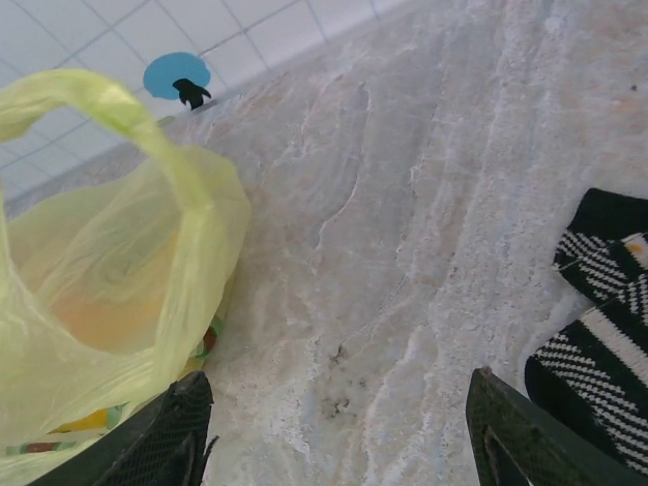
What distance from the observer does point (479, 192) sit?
0.891 ft

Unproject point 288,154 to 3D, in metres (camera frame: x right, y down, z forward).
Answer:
(-0.033, -0.083, 0.380)

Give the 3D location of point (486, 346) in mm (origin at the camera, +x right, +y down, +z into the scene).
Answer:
(93, 60, 230)

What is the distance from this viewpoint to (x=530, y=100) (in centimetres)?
28.3

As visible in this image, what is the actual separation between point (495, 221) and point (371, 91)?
0.576 feet

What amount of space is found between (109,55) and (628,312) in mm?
544

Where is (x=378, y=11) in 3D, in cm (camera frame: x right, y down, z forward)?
(5.8, -24.6, 42.8)

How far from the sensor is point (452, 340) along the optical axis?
0.240 m

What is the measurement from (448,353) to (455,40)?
0.860ft

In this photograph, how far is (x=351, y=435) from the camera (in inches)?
9.64

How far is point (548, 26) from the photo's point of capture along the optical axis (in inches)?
11.91

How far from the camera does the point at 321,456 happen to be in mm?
248

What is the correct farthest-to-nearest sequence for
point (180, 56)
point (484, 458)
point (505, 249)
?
point (180, 56) > point (505, 249) > point (484, 458)

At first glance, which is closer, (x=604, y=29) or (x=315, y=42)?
(x=604, y=29)

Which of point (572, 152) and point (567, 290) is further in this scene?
point (572, 152)

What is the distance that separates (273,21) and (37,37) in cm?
26.1

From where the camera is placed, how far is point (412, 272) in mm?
271

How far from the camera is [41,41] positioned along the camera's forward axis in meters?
0.452

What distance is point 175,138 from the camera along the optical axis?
490mm

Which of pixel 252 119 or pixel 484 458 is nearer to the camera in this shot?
pixel 484 458

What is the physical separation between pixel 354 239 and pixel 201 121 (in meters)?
0.279

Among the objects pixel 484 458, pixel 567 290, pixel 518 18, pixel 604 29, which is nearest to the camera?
pixel 484 458

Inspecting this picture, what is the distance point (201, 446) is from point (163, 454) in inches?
0.77
